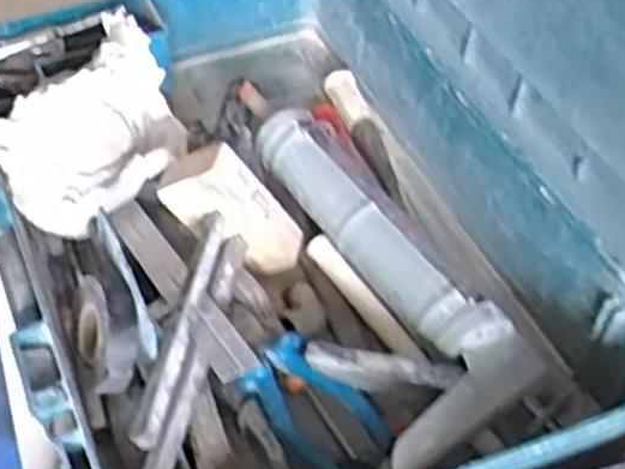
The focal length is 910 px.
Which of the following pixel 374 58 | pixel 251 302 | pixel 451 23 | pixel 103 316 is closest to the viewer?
pixel 103 316

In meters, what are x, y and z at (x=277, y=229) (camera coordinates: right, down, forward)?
(-0.024, -0.003, 0.623)

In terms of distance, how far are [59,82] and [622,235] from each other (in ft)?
1.22

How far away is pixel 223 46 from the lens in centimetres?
81.6

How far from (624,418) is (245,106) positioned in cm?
39.9

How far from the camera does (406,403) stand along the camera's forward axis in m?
0.56

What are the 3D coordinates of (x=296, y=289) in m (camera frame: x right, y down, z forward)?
(-0.011, 0.038, 0.626)

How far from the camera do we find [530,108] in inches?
24.01

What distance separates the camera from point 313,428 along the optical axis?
1.883ft

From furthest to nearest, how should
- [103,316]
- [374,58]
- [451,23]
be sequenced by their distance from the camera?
[374,58] → [451,23] → [103,316]

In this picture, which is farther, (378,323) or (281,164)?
(281,164)

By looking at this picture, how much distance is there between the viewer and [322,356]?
540mm

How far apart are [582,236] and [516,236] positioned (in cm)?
7.1

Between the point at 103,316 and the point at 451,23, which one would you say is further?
the point at 451,23

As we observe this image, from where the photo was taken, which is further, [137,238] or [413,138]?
[413,138]

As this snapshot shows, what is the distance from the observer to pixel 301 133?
670 millimetres

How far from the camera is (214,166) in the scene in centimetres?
58.8

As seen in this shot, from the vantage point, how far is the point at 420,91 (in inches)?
27.27

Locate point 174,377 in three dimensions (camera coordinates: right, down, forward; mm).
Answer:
(-79, 82, 518)

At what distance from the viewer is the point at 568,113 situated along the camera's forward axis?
0.58 metres

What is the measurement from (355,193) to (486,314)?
12.4cm

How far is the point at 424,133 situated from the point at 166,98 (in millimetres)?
210

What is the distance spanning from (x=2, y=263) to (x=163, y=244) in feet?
0.37
